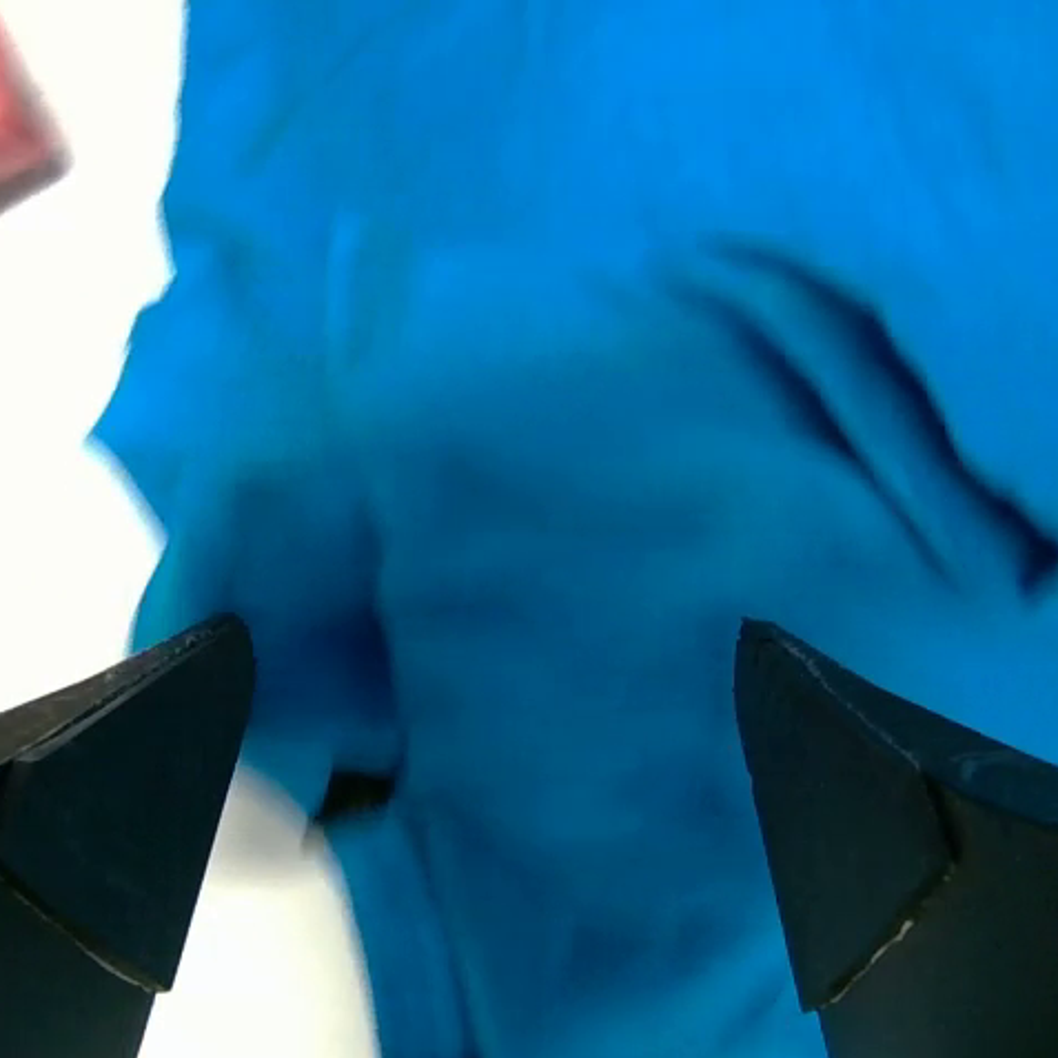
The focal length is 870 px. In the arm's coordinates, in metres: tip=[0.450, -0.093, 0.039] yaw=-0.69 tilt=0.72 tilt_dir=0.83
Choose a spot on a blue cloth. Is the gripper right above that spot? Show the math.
Blue cloth: at (588, 331)
Going straight down, the gripper lands at: (489, 608)
Offset right in the image ~ 0.018 m
Offset up in the image ~ 0.052 m
Image right, in the arm's axes = (cos(yaw), sin(yaw)) = (cos(-0.69), sin(-0.69)) = (0.771, -0.637)
Image up, in the arm's axes = (-sin(yaw), cos(yaw)) = (0.637, 0.771)
Move = offset right * image right + offset up * image up = 0.018 * (0.771, -0.637) + 0.052 * (0.637, 0.771) = (0.047, 0.029) m
Goal = tip + move = (0.450, -0.093) + (0.047, 0.029) = (0.497, -0.064) m
Length of the move = sqrt(0.047**2 + 0.029**2) = 0.055 m
Lined up (within 0.02 m)? 0.055 >= 0.02, so no
